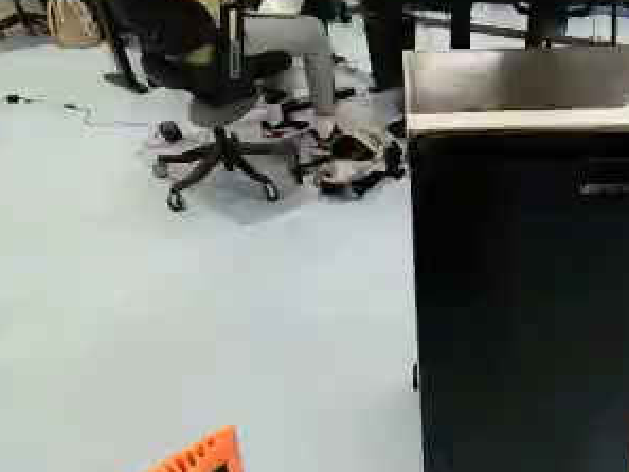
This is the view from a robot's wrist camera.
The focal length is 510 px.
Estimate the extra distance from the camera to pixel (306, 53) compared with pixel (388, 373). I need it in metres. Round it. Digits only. 1.0
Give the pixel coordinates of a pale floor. (301, 373)
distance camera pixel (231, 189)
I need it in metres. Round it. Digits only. 2.5
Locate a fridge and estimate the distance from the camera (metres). (589, 307), 0.6 m
